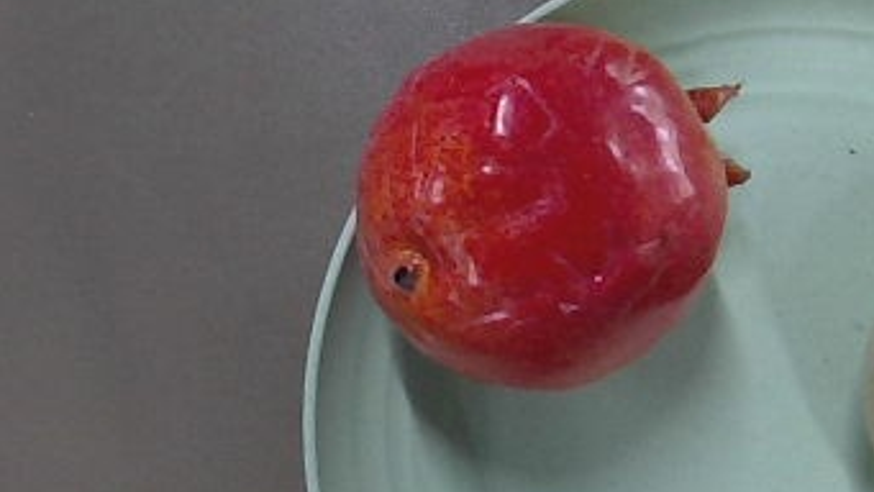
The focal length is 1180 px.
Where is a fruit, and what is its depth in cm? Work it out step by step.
Position in the image: (542, 188)
Edges: (464, 373), (613, 36)
Span in pixels = sqrt((613 - 464)**2 + (373 - 36)**2) = 368 px
True span ~ 7.6 cm
Distance from the camera = focal length * true span / span in pixels = 1180 * 7.6 / 368 = 24.4 cm
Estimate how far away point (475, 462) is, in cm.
28.9
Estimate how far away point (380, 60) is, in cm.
31.8
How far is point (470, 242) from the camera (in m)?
0.23
